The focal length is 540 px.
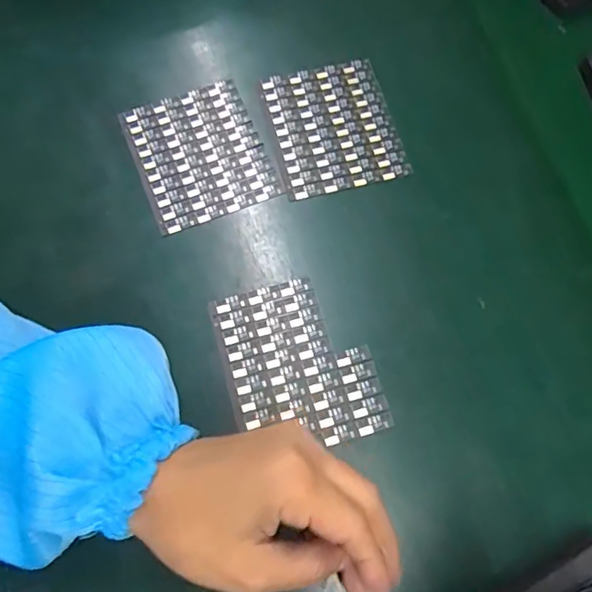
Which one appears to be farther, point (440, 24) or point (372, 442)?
point (440, 24)

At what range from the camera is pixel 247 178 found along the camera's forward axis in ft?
1.16

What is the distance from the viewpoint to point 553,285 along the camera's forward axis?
32.7 centimetres

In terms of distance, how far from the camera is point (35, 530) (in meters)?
0.22

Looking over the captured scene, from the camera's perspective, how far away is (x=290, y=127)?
36.6 centimetres

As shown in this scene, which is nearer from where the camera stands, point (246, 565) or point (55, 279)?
point (246, 565)

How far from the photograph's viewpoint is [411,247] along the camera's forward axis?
33.8cm

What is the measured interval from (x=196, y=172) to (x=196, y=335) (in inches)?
4.33

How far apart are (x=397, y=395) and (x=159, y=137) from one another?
8.89 inches

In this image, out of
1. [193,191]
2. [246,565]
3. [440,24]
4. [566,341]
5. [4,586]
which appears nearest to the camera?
[246,565]

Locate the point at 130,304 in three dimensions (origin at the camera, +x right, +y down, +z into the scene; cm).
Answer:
(-10.0, 0.5, 32.5)

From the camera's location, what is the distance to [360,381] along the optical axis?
12.21 inches

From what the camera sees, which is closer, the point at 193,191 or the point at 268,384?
the point at 268,384

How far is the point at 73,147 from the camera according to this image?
1.186 feet

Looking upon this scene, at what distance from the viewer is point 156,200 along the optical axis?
1.133ft

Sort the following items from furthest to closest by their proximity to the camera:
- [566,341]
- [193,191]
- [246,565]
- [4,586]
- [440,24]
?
[440,24]
[193,191]
[566,341]
[4,586]
[246,565]

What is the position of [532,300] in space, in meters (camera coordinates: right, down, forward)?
(0.142, 0.003, 0.324)

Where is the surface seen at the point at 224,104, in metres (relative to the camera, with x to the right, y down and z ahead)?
(-0.049, -0.131, 0.370)

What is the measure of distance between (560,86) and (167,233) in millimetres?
287

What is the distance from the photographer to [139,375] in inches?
10.61

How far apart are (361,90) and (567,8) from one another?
0.18 m

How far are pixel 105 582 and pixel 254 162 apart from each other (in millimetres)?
257

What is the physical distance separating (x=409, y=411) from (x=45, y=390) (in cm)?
18.8
